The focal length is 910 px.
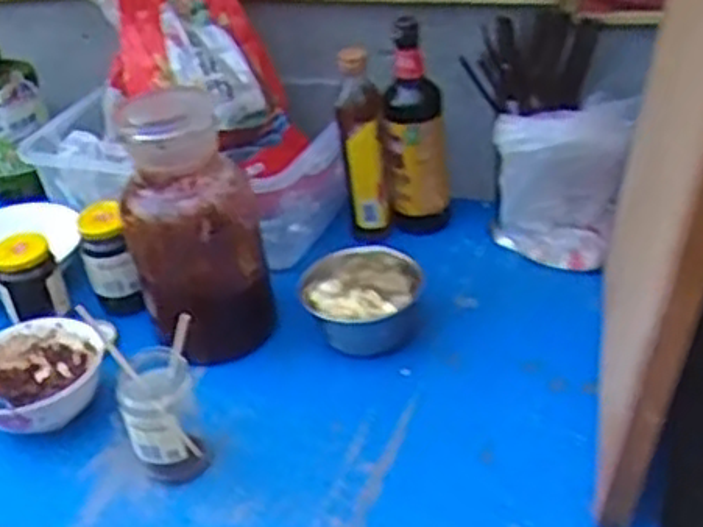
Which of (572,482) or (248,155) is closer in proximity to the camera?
(572,482)

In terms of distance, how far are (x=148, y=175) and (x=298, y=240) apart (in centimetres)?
28.4

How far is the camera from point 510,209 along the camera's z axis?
1.06 m

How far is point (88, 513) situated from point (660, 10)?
2.421ft

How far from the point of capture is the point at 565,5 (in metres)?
1.04

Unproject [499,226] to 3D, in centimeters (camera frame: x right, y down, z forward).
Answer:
(17.5, -4.3, 109.0)

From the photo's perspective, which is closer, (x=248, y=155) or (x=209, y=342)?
(x=209, y=342)

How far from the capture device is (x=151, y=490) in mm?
837

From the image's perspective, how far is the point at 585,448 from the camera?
2.725 ft

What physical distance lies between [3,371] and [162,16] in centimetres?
45.8

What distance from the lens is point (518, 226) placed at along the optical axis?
106.5 cm

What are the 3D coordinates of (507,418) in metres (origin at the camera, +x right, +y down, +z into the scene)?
(0.148, 0.148, 0.877)

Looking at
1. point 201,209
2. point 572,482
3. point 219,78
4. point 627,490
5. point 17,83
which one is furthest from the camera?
point 17,83

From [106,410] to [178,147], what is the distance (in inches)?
10.71

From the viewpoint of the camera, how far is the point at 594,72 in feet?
3.56

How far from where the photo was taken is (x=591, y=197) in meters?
1.02

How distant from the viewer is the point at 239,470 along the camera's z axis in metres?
0.86

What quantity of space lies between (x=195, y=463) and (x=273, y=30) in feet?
2.03

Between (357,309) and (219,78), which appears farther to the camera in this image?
(219,78)

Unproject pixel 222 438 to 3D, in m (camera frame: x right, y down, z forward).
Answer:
(-0.127, 0.172, 0.889)

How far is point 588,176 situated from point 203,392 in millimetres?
474

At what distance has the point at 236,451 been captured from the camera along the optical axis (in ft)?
2.88

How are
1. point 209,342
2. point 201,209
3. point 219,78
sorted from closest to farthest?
point 201,209 → point 209,342 → point 219,78
